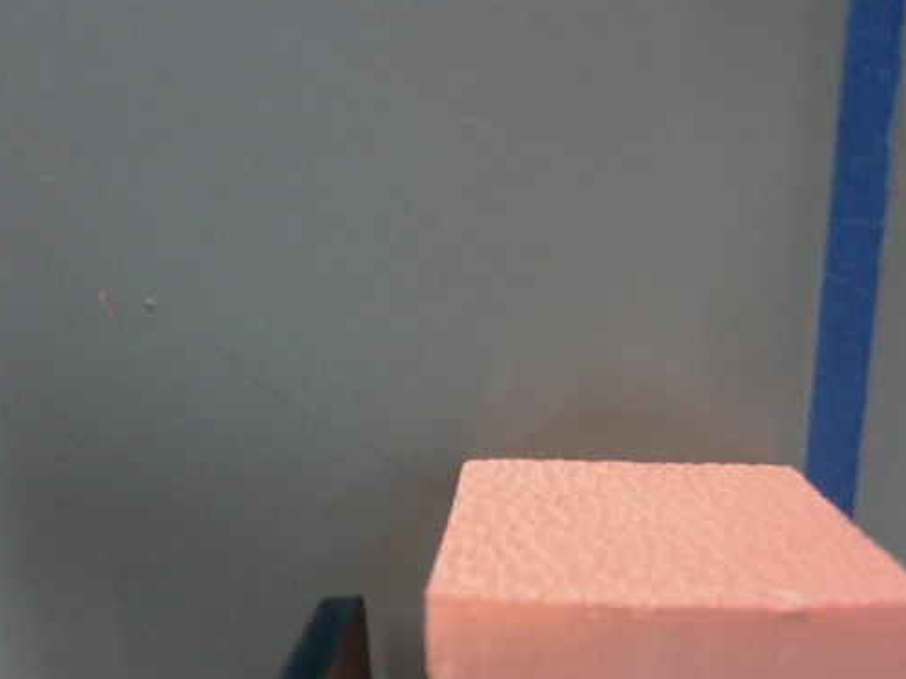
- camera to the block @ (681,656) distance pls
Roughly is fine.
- 4 inches.
